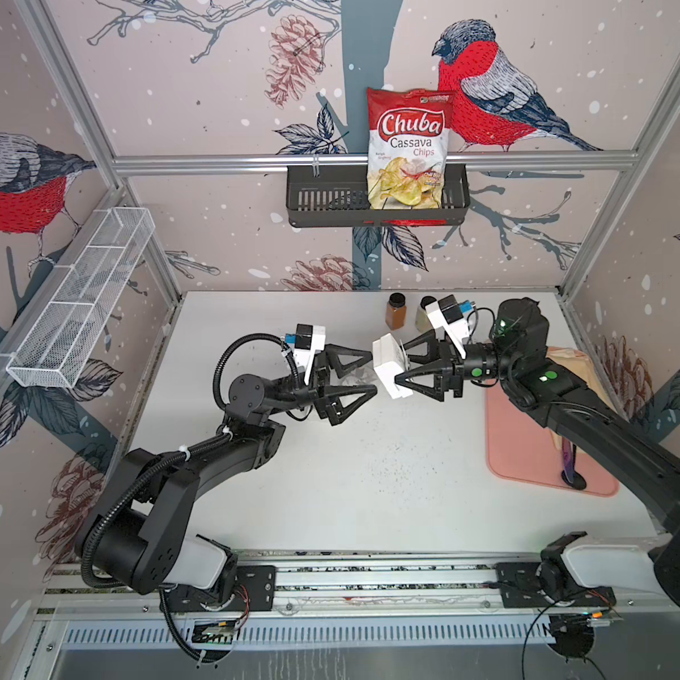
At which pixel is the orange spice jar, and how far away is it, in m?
(396, 305), 1.073 m
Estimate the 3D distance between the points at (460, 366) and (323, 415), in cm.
22.6
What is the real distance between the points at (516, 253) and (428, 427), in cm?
57.9
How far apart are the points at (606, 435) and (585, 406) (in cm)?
4.0
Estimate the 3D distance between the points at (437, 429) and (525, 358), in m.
0.416
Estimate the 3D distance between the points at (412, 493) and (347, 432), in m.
0.198
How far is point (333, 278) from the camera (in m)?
1.243
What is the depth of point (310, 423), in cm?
96.0
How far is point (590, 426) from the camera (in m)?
0.513
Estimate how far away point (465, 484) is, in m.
0.876
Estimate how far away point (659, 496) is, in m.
0.443
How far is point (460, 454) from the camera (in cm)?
91.3
